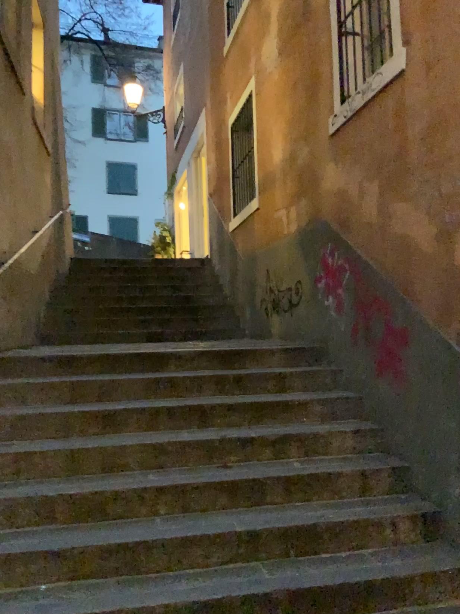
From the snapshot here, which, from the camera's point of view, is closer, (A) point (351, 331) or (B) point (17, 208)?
(A) point (351, 331)

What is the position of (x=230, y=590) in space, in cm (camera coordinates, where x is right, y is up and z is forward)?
(0, -120, 253)

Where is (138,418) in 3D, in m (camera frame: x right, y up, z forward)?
(-0.55, -0.67, 3.58)

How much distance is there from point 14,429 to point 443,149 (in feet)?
9.08

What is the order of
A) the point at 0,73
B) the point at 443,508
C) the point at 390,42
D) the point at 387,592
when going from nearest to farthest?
the point at 387,592, the point at 443,508, the point at 390,42, the point at 0,73

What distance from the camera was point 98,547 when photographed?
2.71 metres

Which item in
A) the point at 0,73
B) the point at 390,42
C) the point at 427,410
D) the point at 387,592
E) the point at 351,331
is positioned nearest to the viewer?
the point at 387,592

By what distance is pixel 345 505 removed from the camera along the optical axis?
300 centimetres

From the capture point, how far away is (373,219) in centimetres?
373

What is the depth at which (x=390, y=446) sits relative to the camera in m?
3.47

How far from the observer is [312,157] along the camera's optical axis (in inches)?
192

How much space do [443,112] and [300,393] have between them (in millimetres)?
1968

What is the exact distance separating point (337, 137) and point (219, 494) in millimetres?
2663

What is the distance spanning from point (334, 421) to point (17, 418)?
191 cm

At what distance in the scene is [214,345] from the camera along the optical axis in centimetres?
458

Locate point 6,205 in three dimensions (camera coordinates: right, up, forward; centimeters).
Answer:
(-173, 79, 467)

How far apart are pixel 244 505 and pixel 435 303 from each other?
1431mm

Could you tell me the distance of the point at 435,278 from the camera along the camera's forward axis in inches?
120

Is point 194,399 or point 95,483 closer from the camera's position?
point 95,483

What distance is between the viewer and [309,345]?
465 cm

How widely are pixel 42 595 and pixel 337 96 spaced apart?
369 cm

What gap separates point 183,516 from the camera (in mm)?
2925

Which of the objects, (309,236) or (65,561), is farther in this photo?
(309,236)
